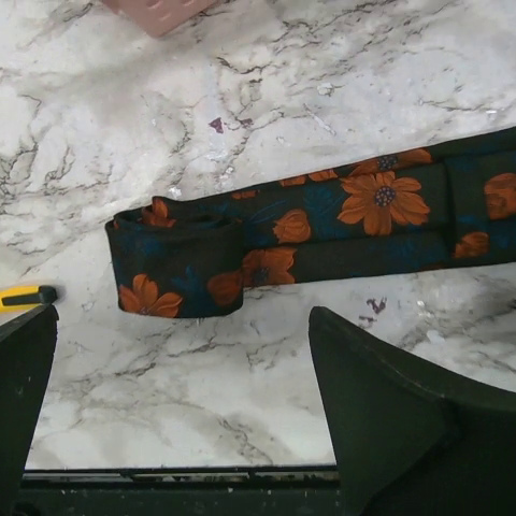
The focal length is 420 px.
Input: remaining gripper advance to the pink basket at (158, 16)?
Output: 6.3 inches
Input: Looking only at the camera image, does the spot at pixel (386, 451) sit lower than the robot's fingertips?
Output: Yes
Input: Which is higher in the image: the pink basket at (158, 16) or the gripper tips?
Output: The pink basket at (158, 16)
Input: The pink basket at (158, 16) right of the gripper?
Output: No
